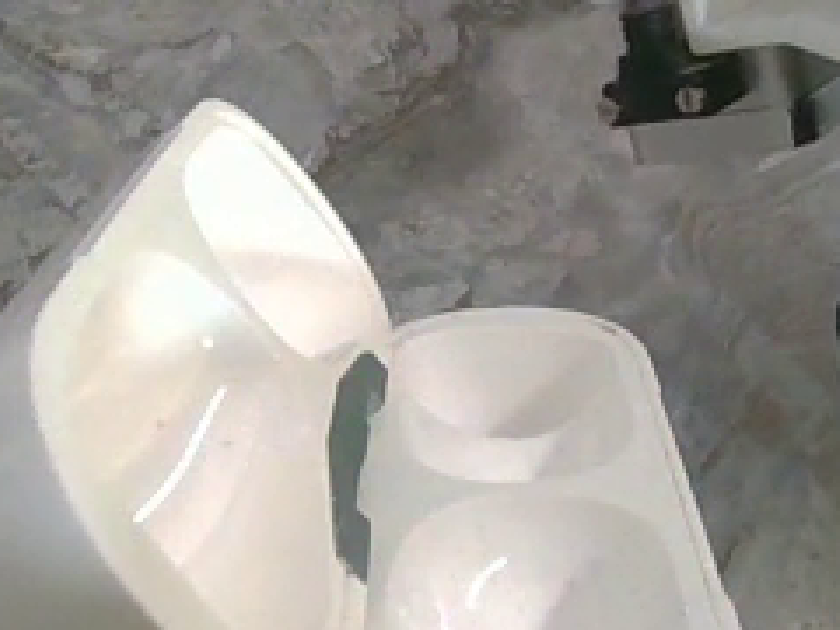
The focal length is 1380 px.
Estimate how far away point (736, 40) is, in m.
0.23
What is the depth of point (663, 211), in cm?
37.5
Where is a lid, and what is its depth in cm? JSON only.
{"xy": [138, 544], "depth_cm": 5.9}
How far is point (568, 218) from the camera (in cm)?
36.9
